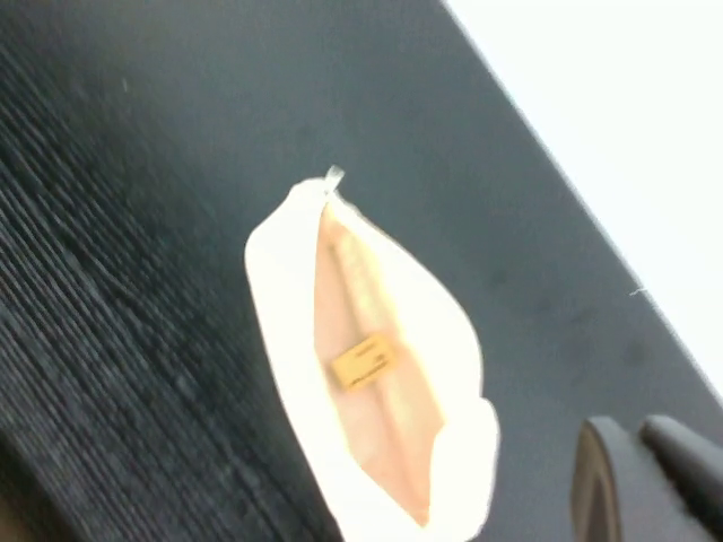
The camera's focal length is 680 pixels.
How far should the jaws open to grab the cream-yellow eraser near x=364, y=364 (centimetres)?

roughly 2.3 centimetres

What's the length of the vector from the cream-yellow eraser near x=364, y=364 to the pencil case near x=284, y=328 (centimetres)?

roughly 7.2 centimetres

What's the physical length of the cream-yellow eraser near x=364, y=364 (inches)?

roughly 1.5 inches

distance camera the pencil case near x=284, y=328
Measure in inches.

roughly 13.7 inches

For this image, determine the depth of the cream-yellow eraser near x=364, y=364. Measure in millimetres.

roughly 401 millimetres

